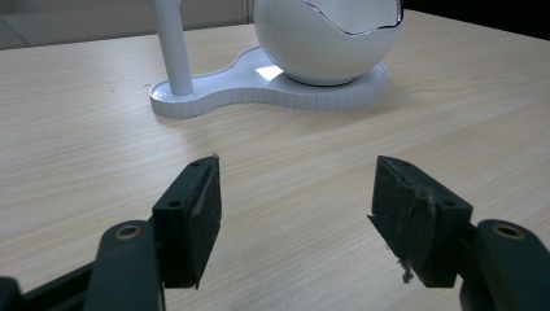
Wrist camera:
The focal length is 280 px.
State how much farther from the camera the spot at pixel column 109, row 16 is than the bowl at column 324, row 39.
1060 mm.
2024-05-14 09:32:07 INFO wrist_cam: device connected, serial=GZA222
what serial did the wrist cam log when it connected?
The wrist cam logged serial GZA222.
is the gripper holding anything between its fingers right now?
No, nothing held
What is the depth value of the spot at pixel column 362, row 184?
177 mm.
Compute the depth of the spot at pixel column 305, row 268 in camera coordinates.
128 mm.
The bowl at column 324, row 39 to the spot at pixel column 109, row 16, how far?
1430 mm.
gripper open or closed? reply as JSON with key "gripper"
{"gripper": "open"}
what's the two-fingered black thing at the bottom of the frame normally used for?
Gripping and picking up objects
